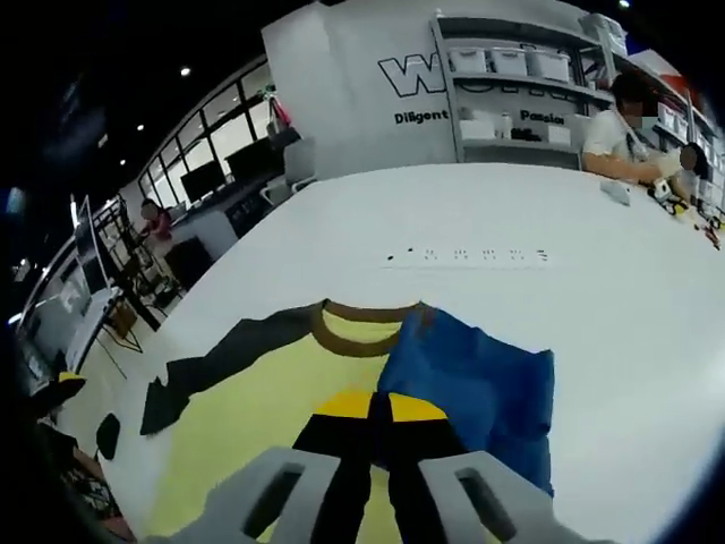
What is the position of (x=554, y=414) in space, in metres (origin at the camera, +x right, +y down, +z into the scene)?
(0.146, 0.107, 0.133)

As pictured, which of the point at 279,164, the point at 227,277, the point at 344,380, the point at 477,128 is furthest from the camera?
the point at 279,164

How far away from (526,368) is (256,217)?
7.404 feet

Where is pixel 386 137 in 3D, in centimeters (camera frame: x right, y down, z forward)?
(10.2, -148.9, 210.4)

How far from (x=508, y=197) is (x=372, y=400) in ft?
1.71

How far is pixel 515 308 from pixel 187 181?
285.7 cm

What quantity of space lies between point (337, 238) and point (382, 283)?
18.1cm

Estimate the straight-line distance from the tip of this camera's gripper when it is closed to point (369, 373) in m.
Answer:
0.09

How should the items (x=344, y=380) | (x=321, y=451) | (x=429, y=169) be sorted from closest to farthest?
(x=321, y=451) → (x=344, y=380) → (x=429, y=169)

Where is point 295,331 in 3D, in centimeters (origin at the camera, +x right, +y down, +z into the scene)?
(-9.8, 5.7, 27.0)

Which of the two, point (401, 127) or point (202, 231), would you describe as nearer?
point (202, 231)

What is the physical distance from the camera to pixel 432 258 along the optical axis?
0.33 meters

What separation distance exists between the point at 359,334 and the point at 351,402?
15.5cm

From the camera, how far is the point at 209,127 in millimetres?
2574

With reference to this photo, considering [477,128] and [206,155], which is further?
[206,155]

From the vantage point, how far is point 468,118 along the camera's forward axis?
4.957 feet

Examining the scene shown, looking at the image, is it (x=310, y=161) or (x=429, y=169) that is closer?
(x=429, y=169)

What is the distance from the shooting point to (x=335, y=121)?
193.6 cm

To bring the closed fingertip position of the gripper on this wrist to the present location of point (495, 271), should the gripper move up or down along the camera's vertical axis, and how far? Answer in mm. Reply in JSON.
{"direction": "up", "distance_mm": 71}

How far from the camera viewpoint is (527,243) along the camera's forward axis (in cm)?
31.3

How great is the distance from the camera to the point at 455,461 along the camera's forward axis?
0.173 ft

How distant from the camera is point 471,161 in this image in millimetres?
1877

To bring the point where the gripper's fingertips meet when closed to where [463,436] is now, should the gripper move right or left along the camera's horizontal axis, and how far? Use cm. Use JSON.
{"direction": "right", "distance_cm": 5.1}

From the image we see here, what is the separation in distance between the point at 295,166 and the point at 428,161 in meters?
1.32

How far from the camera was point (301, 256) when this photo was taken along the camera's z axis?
0.42 metres

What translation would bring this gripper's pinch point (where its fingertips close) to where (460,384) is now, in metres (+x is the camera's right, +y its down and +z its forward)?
(0.058, 0.029, 0.050)

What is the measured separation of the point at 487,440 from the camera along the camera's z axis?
0.13 m
